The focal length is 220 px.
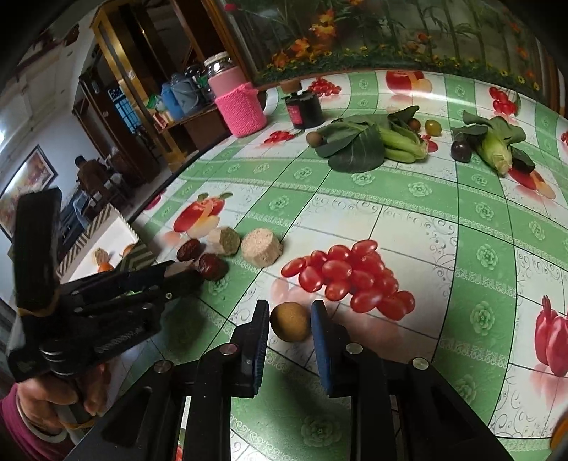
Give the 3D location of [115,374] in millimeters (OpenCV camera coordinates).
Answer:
(-171, 123, 144)

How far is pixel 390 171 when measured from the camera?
19.5cm

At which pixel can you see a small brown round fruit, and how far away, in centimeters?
[289, 321], 11.5 centimeters

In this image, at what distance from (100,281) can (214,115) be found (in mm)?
1415

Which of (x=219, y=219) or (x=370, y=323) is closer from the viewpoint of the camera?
(x=370, y=323)

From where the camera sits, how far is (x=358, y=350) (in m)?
0.075

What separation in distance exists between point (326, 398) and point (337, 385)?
2.03 inches

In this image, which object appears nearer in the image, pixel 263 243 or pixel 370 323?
pixel 370 323

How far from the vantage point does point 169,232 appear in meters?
0.258

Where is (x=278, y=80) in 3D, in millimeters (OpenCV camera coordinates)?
(-40, -1008, 992)

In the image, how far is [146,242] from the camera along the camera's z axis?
0.879 ft

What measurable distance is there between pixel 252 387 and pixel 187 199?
0.298 m

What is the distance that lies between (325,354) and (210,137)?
1643 mm

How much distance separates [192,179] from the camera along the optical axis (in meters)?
0.346

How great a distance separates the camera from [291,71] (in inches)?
36.02

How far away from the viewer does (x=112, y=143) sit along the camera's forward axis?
2.656 m

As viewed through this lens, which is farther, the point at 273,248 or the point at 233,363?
the point at 273,248

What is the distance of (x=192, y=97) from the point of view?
3.705 feet
